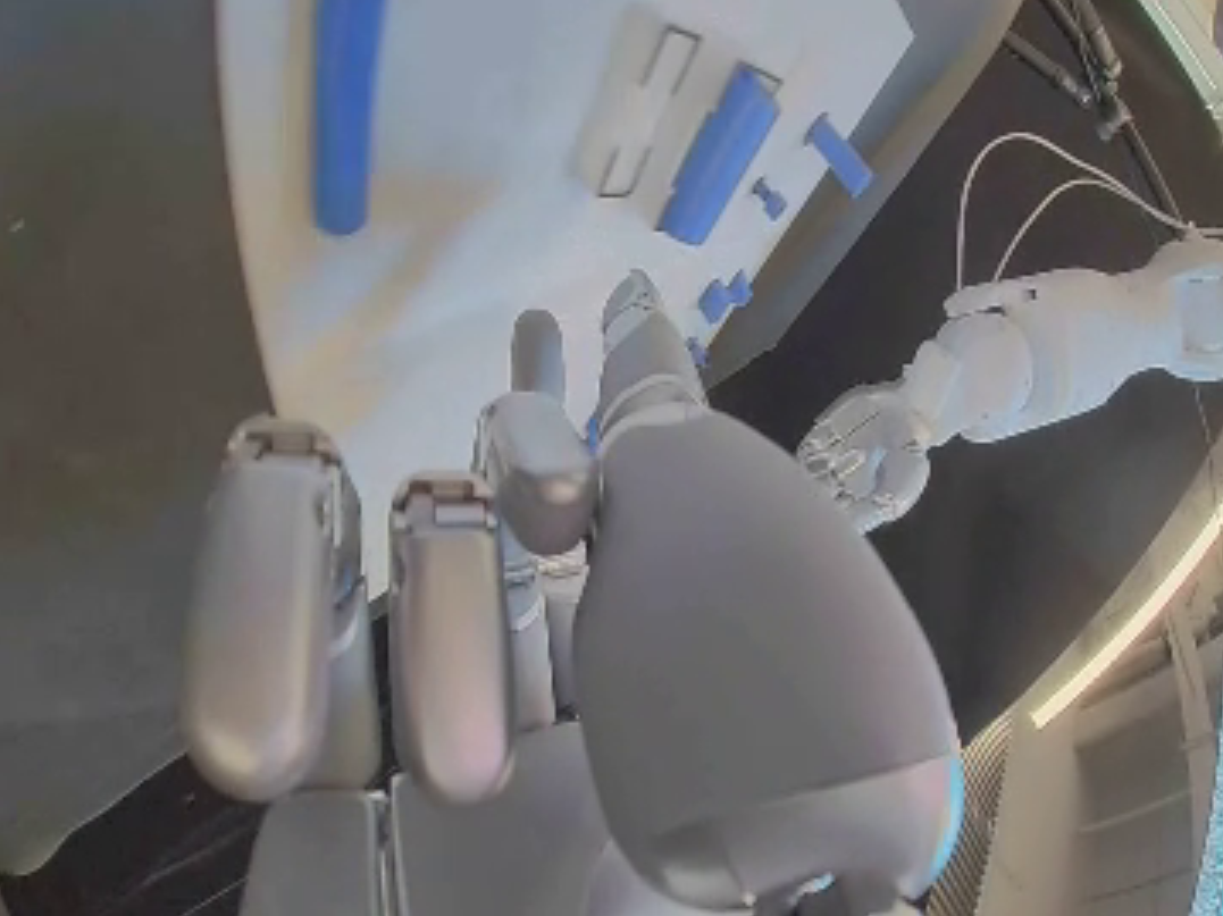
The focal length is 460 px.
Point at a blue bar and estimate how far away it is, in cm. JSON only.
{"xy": [849, 171], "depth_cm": 23.1}
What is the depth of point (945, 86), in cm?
40.1
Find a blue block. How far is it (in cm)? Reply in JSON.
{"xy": [744, 120], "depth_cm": 14.8}
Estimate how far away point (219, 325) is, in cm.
9.5
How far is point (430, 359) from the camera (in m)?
0.173
